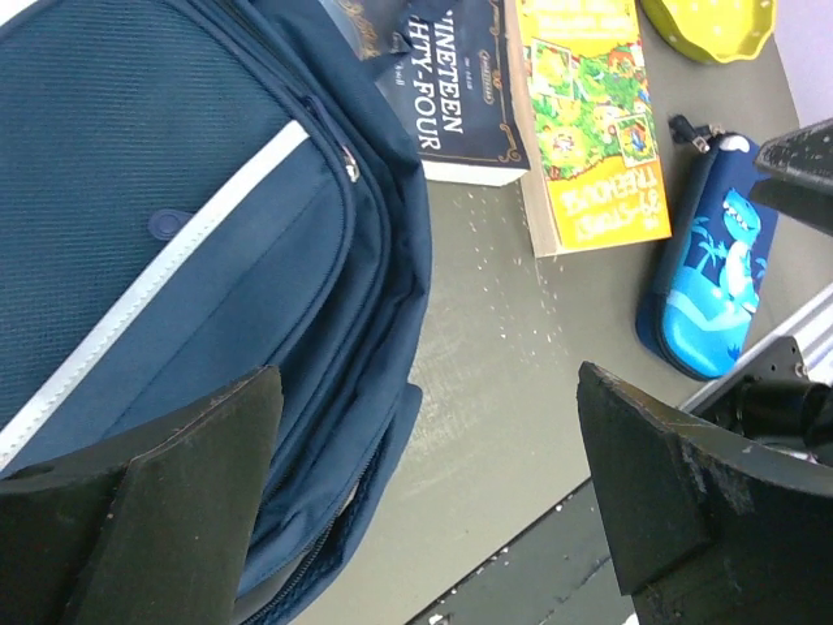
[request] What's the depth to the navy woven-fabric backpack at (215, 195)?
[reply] Around 20.6 centimetres
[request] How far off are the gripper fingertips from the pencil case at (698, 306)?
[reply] Around 33.6 centimetres
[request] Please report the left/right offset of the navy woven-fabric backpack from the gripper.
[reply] Left by 8.7 centimetres
